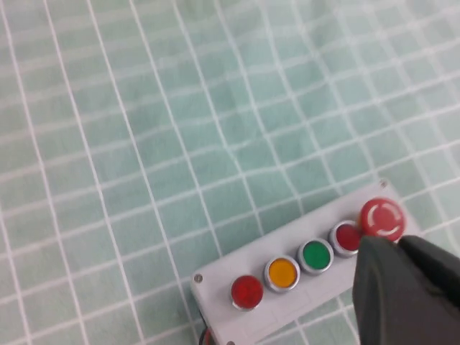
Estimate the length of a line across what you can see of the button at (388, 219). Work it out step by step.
True span ≈ 3.8 cm
Edge pixels: (361, 213), (405, 223)
Apparent span = √((405 − 361)² + (223 − 213)²) = 45 px
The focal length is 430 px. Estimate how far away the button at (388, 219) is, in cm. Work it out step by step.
Depth = focal length × true span / apparent span = 430 × 3.8 / 45 = 36.3 cm
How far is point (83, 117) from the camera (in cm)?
48.3
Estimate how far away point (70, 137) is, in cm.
47.5
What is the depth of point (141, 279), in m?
0.43
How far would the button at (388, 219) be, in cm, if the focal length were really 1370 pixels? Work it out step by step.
Depth = focal length × true span / apparent span = 1370 × 3.8 / 45 = 115.7 cm
